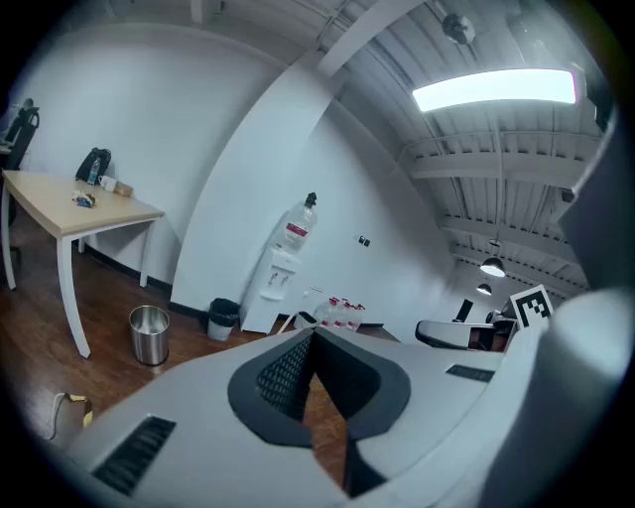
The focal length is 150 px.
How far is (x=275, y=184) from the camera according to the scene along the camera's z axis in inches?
44.27

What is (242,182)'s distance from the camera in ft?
3.317

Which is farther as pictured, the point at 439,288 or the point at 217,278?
the point at 439,288

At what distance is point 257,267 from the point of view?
1464 mm

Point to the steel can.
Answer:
(150, 334)

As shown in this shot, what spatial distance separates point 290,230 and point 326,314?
1131 mm

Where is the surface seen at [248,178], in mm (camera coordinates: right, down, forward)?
(-504, -547, 1023)

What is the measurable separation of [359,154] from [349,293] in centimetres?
192.5

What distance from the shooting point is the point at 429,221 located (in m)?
2.790

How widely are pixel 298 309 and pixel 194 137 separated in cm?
213.3

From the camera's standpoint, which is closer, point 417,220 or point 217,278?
point 217,278

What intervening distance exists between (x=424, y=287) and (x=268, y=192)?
14.263ft

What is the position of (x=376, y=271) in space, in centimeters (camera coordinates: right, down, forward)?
(100.7, 35.6, 231.1)

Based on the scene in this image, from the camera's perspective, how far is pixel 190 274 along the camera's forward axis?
0.985m

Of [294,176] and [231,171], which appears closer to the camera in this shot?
[231,171]

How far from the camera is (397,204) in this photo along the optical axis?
7.158 feet

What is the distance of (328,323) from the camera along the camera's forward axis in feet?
5.805

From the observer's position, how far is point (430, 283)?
143.08 inches
